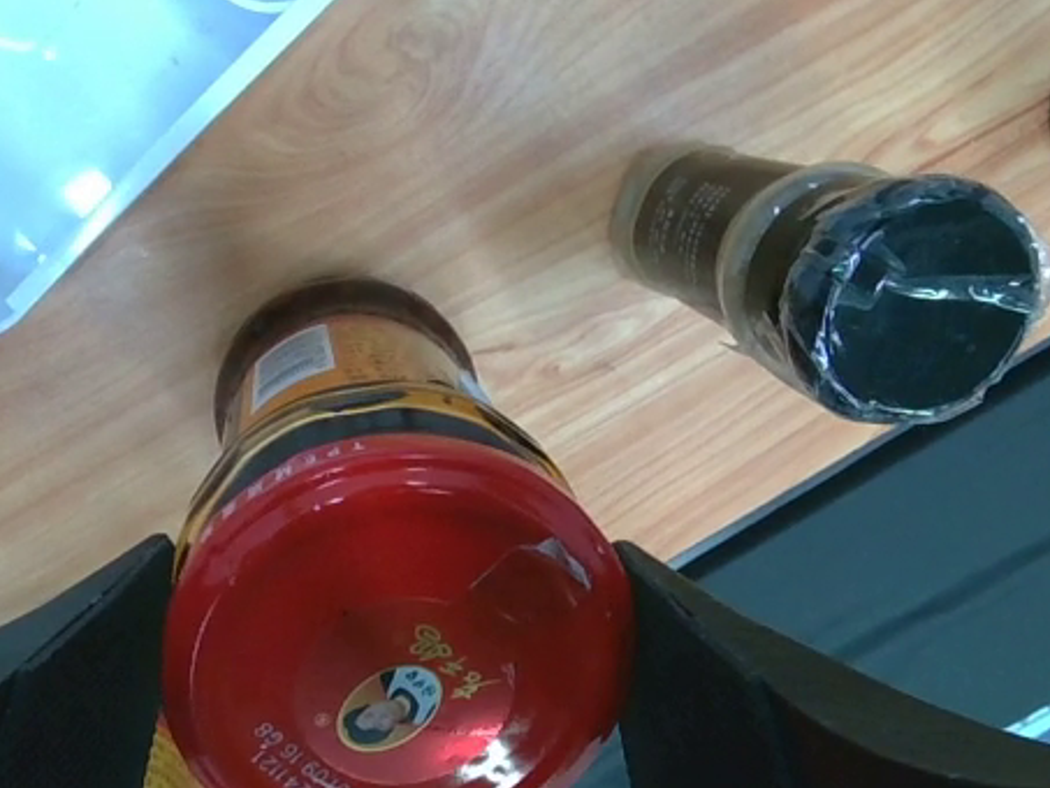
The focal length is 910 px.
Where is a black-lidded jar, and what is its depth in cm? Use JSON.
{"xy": [886, 293], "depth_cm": 14.1}
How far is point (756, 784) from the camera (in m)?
0.09
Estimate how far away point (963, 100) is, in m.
0.24
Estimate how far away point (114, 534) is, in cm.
25.4
